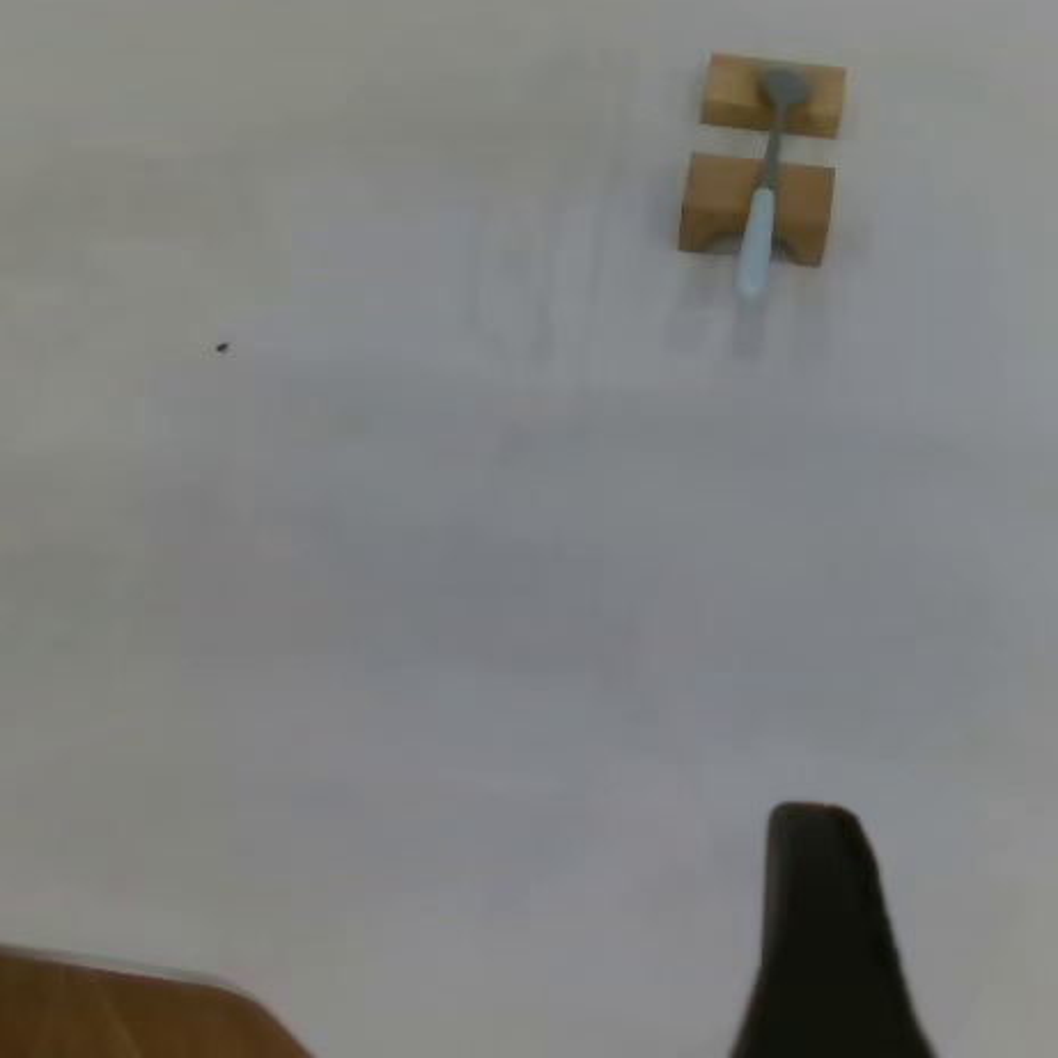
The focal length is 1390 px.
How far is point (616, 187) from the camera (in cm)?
61.0
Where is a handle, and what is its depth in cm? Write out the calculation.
Pixel: (756, 249)
Endpoints: (748, 301), (764, 188)
Apparent size = sqrt((764 - 748)**2 + (301 - 188)**2) = 114 px
Real size ~ 4.8 cm
Distance = focal length * real size / apparent size = 1390 * 4.8 / 114 = 58.5 cm
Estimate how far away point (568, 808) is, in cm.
47.4
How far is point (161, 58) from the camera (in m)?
0.644
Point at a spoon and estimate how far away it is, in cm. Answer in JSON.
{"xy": [786, 88], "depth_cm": 60.8}
